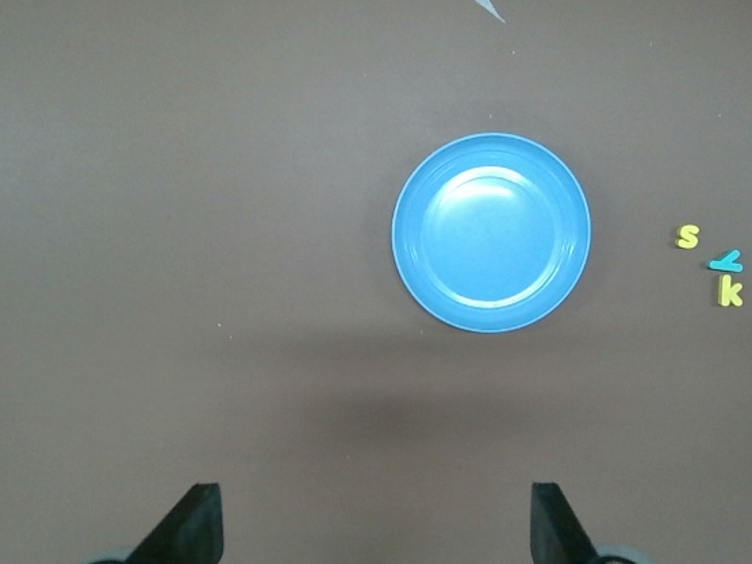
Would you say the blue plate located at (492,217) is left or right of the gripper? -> right
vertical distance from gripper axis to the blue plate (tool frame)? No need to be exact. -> 11 centimeters up
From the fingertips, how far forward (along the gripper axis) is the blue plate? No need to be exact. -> 38 centimeters
